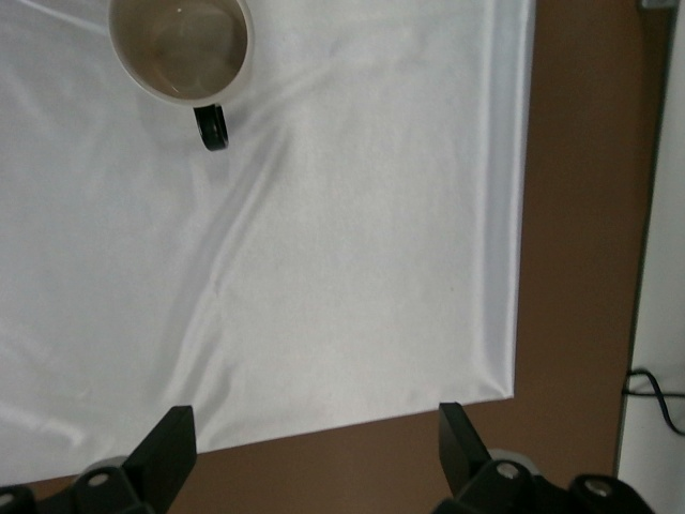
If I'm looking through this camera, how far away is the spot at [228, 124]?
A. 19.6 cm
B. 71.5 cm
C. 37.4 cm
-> C. 37.4 cm
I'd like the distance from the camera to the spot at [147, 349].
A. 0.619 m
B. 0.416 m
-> B. 0.416 m
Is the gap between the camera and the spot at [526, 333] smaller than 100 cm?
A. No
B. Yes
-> B. Yes
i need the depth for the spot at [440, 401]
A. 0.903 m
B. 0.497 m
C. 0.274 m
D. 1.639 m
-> B. 0.497 m
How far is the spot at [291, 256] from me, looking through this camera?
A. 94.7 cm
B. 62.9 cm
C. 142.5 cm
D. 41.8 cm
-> D. 41.8 cm
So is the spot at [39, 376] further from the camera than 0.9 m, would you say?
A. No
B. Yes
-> A. No
